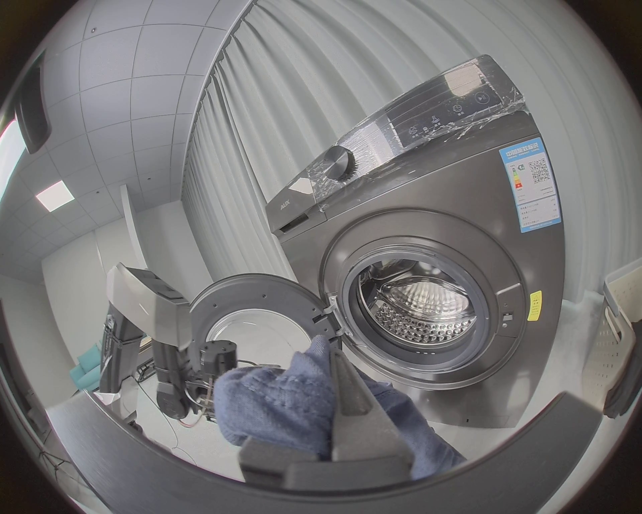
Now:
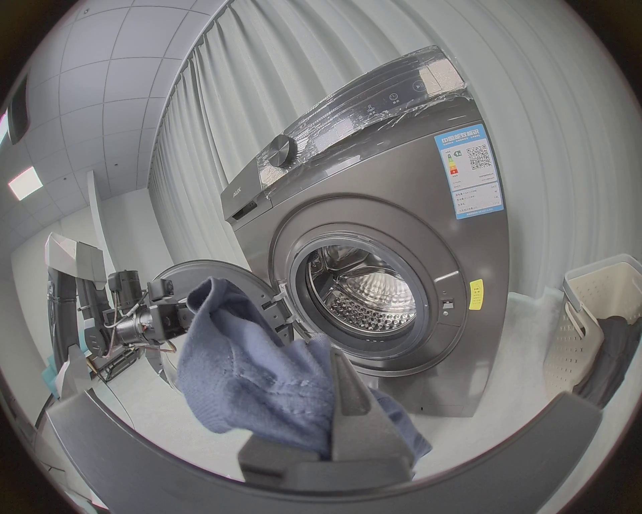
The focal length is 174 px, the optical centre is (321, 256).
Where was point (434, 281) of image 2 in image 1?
[496, 294]
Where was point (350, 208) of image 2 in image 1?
[414, 221]
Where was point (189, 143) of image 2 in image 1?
[221, 157]
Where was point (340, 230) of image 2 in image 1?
[401, 244]
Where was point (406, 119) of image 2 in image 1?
[471, 132]
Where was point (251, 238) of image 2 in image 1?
[300, 251]
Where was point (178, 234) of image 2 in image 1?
[213, 244]
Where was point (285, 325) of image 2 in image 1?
[335, 338]
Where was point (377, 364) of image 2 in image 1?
[428, 377]
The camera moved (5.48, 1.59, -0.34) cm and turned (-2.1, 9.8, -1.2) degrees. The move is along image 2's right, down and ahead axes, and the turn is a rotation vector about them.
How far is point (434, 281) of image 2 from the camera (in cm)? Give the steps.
Match in image 1: (496, 294)
Lens distortion: too large to triangulate
Estimated depth ≈ 24.4 cm
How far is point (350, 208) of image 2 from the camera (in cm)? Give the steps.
Match in image 1: (414, 221)
Lens distortion: too large to triangulate
Estimated depth ≈ 27.3 cm
